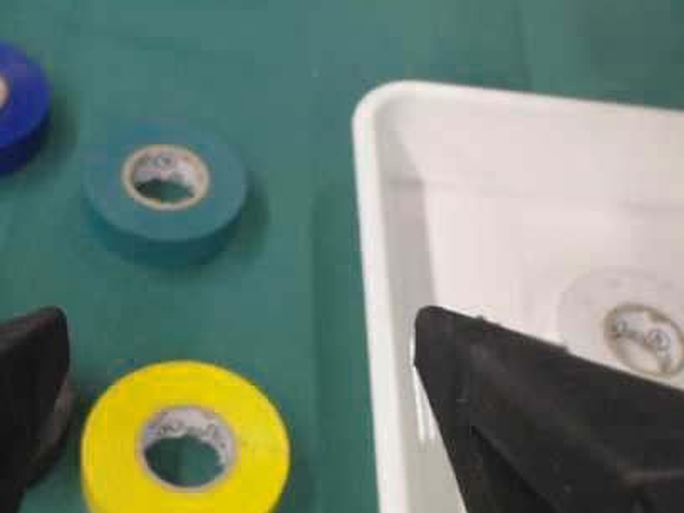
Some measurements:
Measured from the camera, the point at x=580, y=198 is 53.5 cm away.
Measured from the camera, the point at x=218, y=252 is 46.5 cm away.
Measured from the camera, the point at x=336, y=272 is 47.4 cm away.
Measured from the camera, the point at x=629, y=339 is 47.3 cm away.
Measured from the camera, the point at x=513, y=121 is 50.7 cm away.
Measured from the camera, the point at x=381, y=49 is 58.0 cm away.
